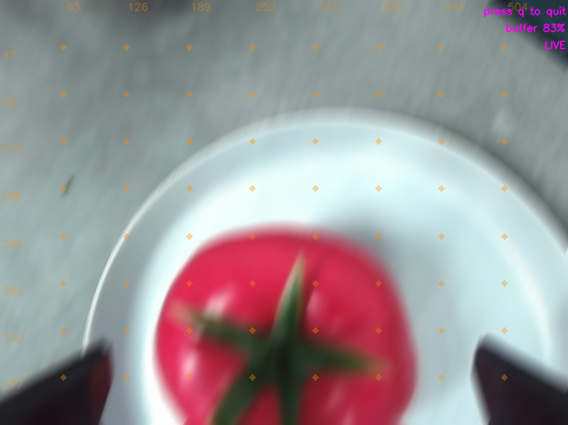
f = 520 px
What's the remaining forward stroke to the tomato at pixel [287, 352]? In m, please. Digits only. 0.017
